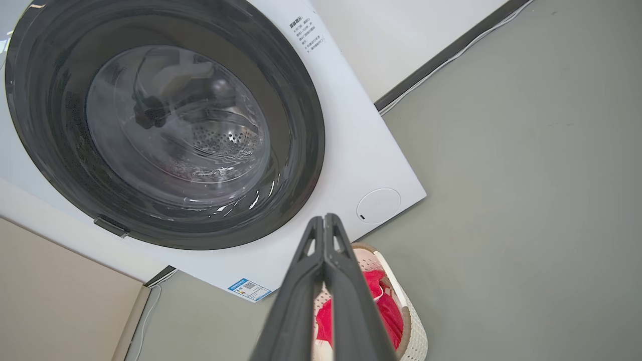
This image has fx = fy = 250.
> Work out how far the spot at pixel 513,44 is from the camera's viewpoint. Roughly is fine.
73 cm
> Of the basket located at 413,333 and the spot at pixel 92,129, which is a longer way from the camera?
the spot at pixel 92,129
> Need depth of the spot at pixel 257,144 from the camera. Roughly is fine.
48 cm
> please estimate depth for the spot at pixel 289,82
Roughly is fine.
37 cm
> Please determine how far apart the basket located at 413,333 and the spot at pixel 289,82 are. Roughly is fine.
39 cm
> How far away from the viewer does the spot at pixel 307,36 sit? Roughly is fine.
36 cm
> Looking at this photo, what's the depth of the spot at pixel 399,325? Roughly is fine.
41 cm
